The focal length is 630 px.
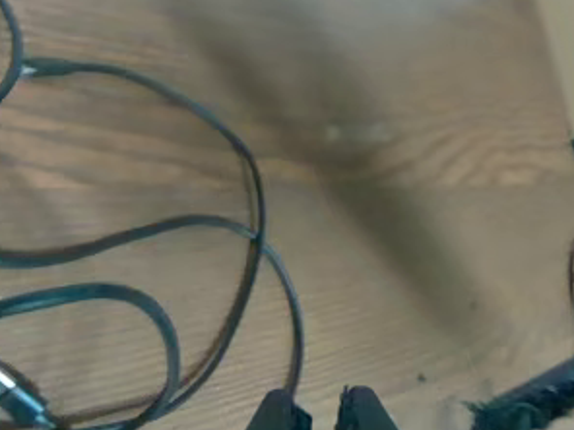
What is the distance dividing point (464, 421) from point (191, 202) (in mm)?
307

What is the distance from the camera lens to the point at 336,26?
53.5 centimetres

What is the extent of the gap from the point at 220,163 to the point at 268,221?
51 mm

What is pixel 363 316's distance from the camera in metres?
0.466

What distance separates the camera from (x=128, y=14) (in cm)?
38.4

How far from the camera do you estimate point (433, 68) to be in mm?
637

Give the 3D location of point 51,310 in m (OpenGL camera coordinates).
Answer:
(-0.113, -0.046, -0.309)

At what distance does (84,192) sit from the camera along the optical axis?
0.335 meters

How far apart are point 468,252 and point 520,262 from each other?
4.28 inches

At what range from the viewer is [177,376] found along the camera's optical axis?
346mm

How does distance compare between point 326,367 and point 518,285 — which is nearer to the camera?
point 326,367

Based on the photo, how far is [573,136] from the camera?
2.871 feet

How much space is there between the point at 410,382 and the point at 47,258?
0.963ft

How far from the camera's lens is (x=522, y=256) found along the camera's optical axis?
672mm

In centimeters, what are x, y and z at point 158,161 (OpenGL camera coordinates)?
(-7.5, 3.1, -37.2)

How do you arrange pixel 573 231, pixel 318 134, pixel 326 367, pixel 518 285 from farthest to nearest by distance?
pixel 573 231 > pixel 518 285 > pixel 318 134 > pixel 326 367

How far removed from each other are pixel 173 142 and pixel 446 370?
0.300m

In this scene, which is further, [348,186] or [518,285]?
[518,285]

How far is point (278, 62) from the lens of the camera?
470 mm

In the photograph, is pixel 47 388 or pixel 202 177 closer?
pixel 47 388

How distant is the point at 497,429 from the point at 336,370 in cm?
28.8

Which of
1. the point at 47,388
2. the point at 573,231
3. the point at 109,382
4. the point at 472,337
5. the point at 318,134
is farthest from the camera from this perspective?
the point at 573,231

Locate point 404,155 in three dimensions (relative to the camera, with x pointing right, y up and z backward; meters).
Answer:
(0.105, 0.053, -0.558)
